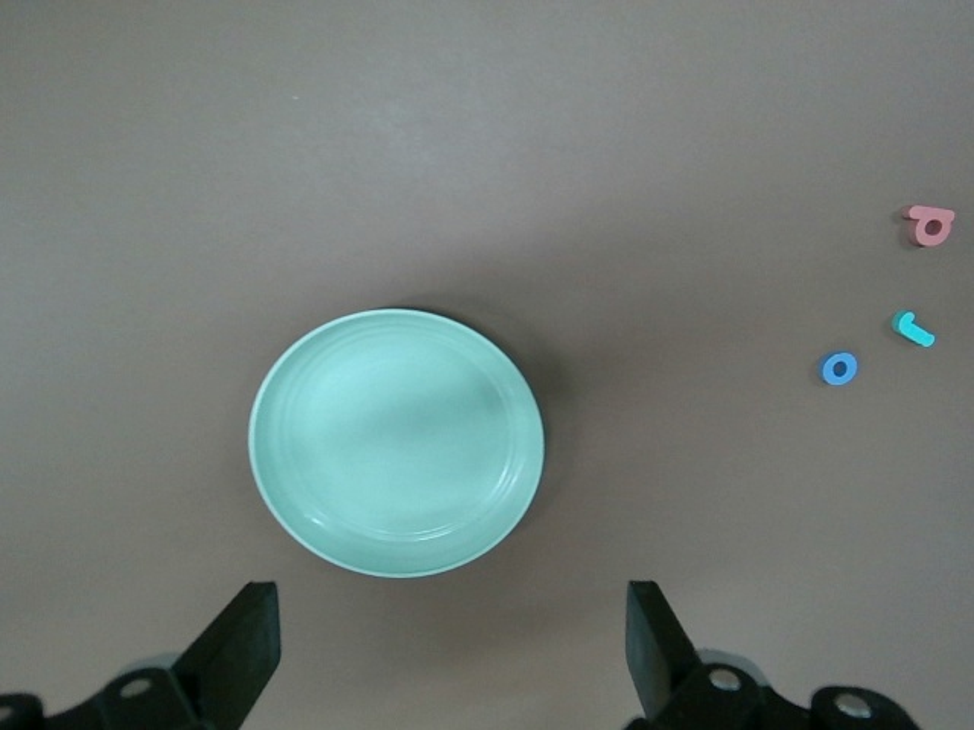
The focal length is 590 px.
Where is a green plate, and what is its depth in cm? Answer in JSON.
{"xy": [397, 434], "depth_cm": 42.0}
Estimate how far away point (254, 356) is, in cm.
40.3
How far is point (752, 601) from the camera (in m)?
0.481
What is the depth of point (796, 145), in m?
0.379
